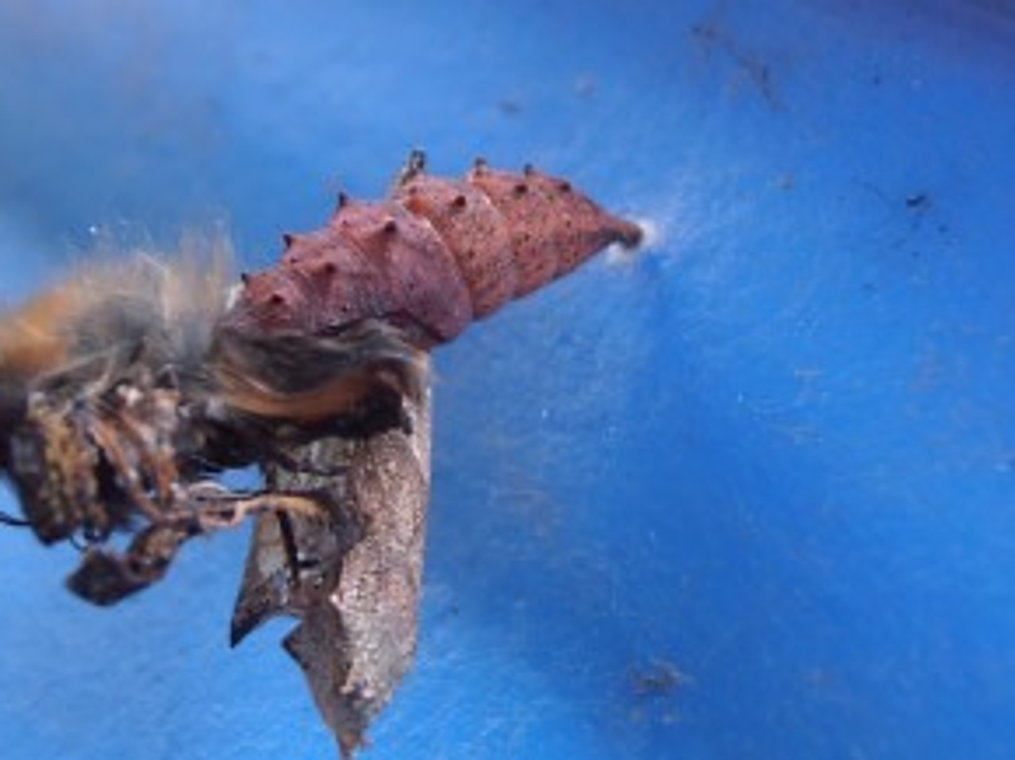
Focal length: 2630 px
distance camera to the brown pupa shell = 3.2 in
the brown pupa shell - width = 0.2 in
